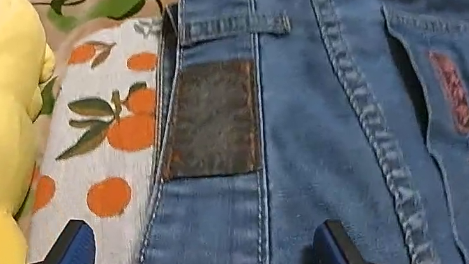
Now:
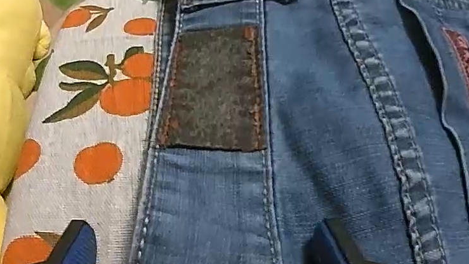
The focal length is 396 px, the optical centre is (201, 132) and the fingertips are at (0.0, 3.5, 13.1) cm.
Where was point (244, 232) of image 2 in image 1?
[233, 253]
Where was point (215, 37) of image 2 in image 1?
[213, 72]
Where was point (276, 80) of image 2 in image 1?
[270, 108]
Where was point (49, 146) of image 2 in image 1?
[63, 182]
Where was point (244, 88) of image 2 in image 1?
[240, 118]
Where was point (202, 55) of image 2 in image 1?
[201, 89]
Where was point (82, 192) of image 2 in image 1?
[95, 224]
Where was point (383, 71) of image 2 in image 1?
[371, 100]
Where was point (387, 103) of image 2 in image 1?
[376, 129]
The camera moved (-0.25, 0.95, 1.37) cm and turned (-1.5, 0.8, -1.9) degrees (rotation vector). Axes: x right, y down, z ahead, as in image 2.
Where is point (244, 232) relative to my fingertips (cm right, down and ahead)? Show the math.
Same point in image 1: (233, 253)
Lens distortion: too large to triangulate
Depth ≈ 11.2 cm
Right of the camera = (x - centre x) × depth / focal length = (244 - 201) × 11.2 / 396 = 1.2 cm
Down from the camera = (y - centre y) × depth / focal length = (232 - 132) × 11.2 / 396 = 2.8 cm
From the fingertips = (right, down, depth) - fingertips = (1.2, 2.8, 11.2) - (0.0, 3.5, 13.1) = (1.2, -0.7, -1.9) cm
Is that point where the fingertips would close? maybe
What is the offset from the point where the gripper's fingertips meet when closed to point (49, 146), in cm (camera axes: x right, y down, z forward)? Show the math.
Same point in image 1: (63, 182)
Lens distortion: small
Without the rotation = (63, 182) rotated by (1.5, -0.8, 1.9) degrees = (56, 167)
Disparity in y = 167 - 146 = 21 px
Pixels from centre = 167 - 132 = 35 px
Depth = (focal length × move down - pixels from centre × move ahead) / disparity = (396 × 0.95 - 35 × 1.37) / 21 = (376.2 - 47.95) / 21 = 328.25 / 21 = 15.6 cm
Right of the camera ≈ -6.3 cm
Down from the camera ≈ 0.6 cm
From the fingertips = (right, down, depth) - fingertips = (-6.3, 0.6, 15.6) - (0.0, 3.5, 13.1) = (-6.3, -2.9, 2.5) cm
Is that point where the fingertips would close? no
